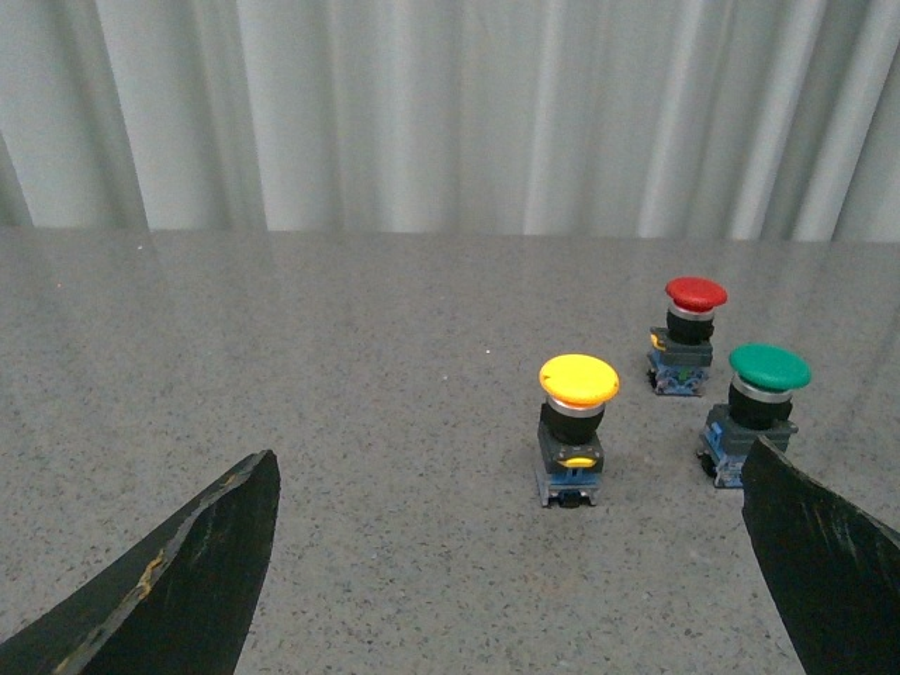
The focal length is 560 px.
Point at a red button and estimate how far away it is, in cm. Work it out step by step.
Position in the image: (695, 294)
Endpoints: (670, 295), (726, 295)
Span in the image = 726 - 670 = 56 px
Real span ≈ 3.5 cm
Distance = focal length · real span / span in the image = 560 · 3.5 / 56 = 35.0 cm
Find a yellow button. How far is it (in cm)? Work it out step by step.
Position in the image: (580, 380)
Endpoints: (540, 381), (618, 381)
Span in the image = 618 - 540 = 78 px
Real span ≈ 3.8 cm
Distance = focal length · real span / span in the image = 560 · 3.8 / 78 = 27.3 cm
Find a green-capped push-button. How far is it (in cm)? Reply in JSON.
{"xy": [767, 366], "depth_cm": 28.3}
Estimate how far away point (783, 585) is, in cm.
8.8
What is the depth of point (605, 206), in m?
0.685
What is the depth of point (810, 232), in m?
0.683
